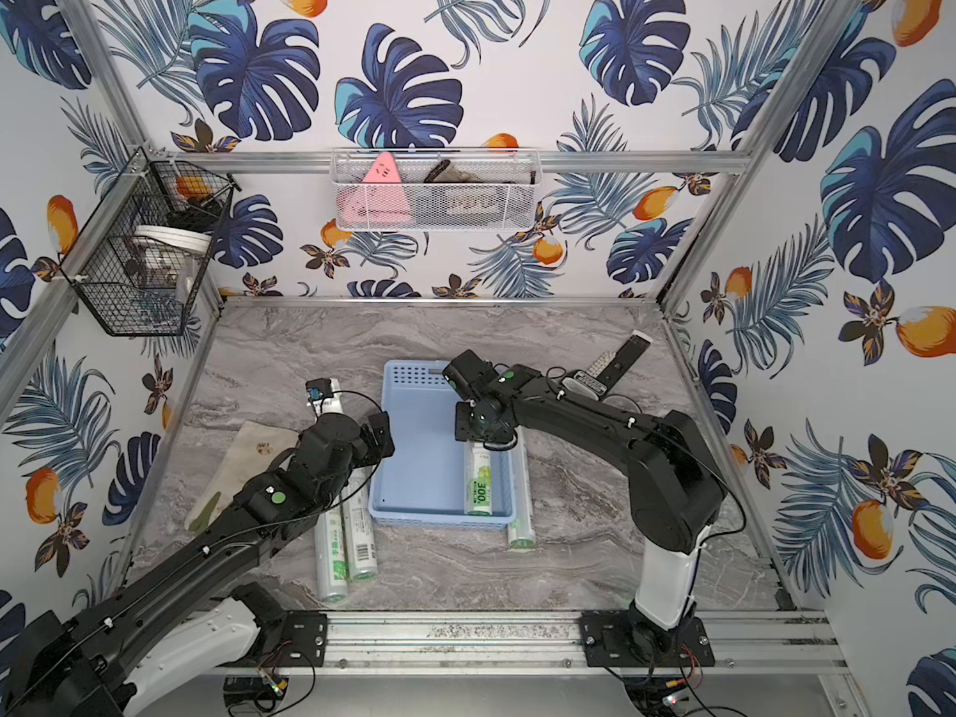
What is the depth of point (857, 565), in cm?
72.6
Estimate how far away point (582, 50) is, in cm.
81.8
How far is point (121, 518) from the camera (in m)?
0.900
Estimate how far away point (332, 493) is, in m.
0.612
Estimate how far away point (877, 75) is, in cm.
70.6
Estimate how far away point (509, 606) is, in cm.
79.6
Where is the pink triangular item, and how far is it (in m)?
(374, 200), 0.885 m
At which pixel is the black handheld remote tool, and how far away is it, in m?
(608, 367), 1.096 m
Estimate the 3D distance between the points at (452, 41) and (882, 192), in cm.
69.2
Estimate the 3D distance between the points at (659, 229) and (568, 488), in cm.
64.5
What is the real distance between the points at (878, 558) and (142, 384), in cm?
128.1
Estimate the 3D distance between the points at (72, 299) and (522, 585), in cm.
85.1
